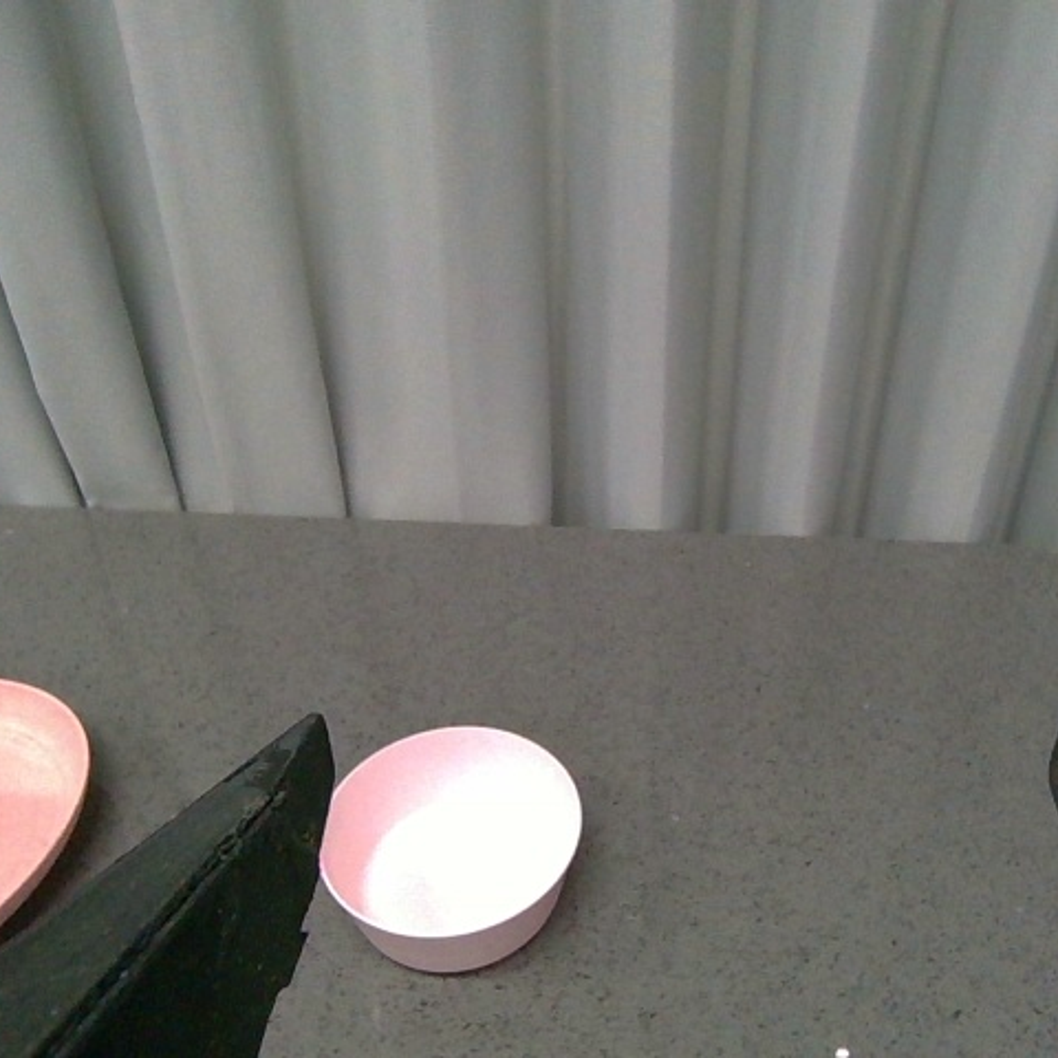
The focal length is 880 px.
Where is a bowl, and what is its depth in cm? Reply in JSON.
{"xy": [452, 832], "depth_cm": 45.4}
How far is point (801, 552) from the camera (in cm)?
70.5
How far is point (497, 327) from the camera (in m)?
0.66
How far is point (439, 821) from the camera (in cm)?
45.9
